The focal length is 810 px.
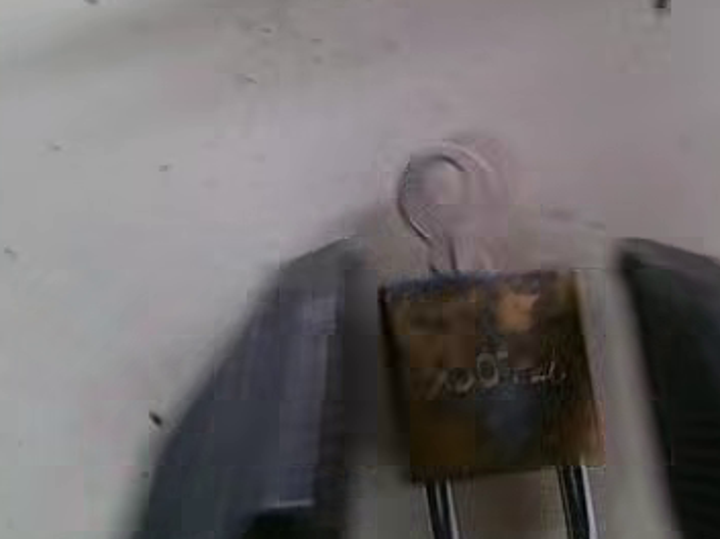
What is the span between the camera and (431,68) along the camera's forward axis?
113 mm

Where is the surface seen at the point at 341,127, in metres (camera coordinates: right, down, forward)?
(-0.002, -0.020, 0.111)

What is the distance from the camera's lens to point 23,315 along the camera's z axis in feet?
0.343

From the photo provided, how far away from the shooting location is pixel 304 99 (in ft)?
0.369

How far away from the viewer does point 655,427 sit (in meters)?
0.089

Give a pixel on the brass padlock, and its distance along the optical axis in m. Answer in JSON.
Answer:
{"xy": [488, 370], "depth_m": 0.096}

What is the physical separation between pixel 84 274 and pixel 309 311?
0.033m

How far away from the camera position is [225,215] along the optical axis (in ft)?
0.353

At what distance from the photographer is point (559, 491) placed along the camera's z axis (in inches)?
3.95

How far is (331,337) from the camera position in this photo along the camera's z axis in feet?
0.283

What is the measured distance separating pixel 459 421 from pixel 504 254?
0.088 ft

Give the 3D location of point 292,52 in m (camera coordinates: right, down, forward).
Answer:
(-0.009, -0.031, 0.114)

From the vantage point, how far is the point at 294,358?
0.266ft

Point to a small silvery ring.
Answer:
(443,186)

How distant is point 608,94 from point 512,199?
21mm

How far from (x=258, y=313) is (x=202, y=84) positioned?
3.5 cm
